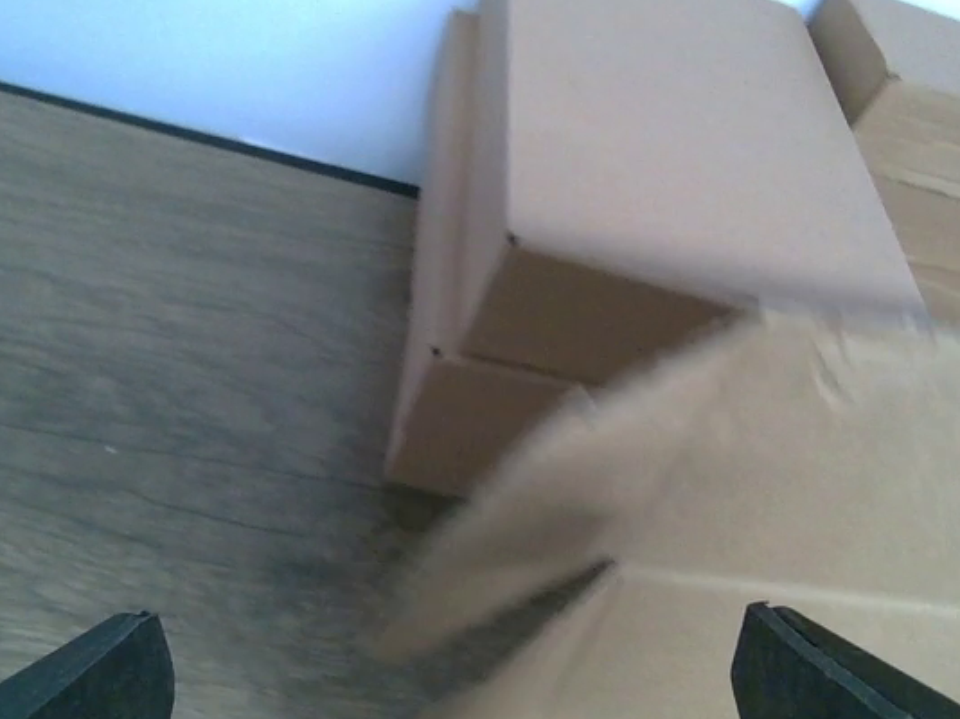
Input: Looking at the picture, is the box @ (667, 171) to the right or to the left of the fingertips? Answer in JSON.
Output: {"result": "right"}
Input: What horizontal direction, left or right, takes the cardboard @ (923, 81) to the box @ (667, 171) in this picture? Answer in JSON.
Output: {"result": "left"}
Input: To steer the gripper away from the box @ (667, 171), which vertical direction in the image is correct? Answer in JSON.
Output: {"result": "down"}
